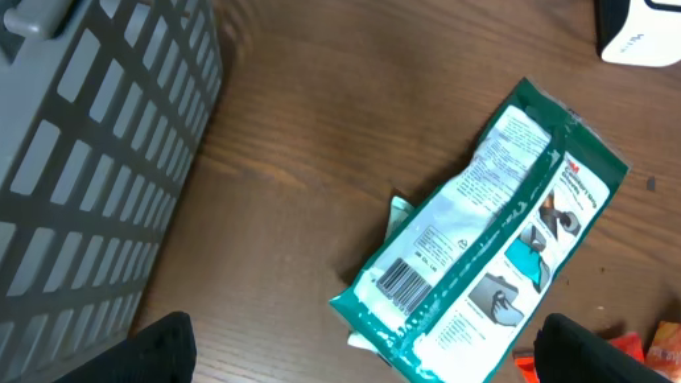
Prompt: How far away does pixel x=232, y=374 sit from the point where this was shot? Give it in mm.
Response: 361 millimeters.

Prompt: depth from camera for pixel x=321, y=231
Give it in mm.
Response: 387 millimeters.

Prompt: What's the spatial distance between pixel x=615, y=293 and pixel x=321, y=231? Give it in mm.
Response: 285 millimeters.

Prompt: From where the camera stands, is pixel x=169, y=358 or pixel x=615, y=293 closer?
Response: Pixel x=169, y=358.

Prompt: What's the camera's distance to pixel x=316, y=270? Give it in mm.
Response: 380 millimeters.

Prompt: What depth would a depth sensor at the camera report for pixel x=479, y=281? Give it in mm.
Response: 344 millimeters.

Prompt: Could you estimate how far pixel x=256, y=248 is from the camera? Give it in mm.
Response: 381 millimeters.

